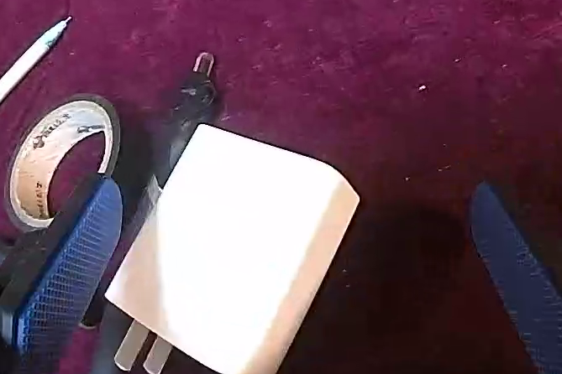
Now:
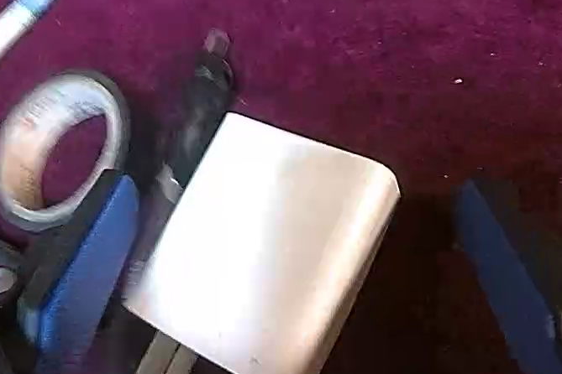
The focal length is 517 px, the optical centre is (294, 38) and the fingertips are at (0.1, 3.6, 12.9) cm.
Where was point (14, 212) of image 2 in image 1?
[26, 222]
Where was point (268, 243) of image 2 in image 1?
[236, 241]
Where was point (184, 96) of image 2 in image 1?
[173, 113]
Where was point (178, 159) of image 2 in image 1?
[163, 169]
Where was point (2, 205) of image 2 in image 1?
[16, 217]
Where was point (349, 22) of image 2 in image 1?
[326, 37]
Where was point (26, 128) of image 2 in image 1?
[37, 148]
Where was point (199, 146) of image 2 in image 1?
[177, 156]
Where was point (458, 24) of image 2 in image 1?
[427, 33]
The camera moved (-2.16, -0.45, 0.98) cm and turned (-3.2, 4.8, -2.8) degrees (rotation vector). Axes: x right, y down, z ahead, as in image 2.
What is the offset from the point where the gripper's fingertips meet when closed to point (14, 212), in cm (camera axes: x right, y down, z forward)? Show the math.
Same point in image 1: (26, 222)
Lens distortion: too large to triangulate
Depth ~ 13.8 cm
Right of the camera ~ -8.7 cm
Down from the camera ~ 5.5 cm
Offset = (right, down, depth) - fingertips = (-8.7, 5.5, 13.8) - (0.1, 3.6, 12.9) = (-8.8, 1.9, 0.9) cm
Would closing now pinch that exact spot? no
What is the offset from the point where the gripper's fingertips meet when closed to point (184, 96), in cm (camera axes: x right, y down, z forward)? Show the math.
Same point in image 1: (173, 113)
Lens distortion: small
Without the rotation = (173, 113) rotated by (3.2, -4.8, 2.8) degrees = (124, 78)
Parallax in x = 124 - 184 = -60 px
Pixels from centre = 124 - 294 = -170 px
Depth = (focal length * move right - pixels from centre * move ahead) / parallax = (517 * (-2.16) - (-170) * 0.98) / (-60) = (-1116.72 - (-166.6)) / (-60) = -950.12 / (-60) = 15.8 cm
Right of the camera = (x - centre x) * depth / focal length = (184 - 294) * 15.8 / 517 = -3.4 cm
Down from the camera = (y - centre y) * depth / focal length = (96 - 38) * 15.8 / 517 = 1.8 cm
Offset = (right, down, depth) - fingertips = (-3.4, 1.8, 15.8) - (0.1, 3.6, 12.9) = (-3.5, -1.8, 2.9) cm
Would closing now pinch that exact spot? no
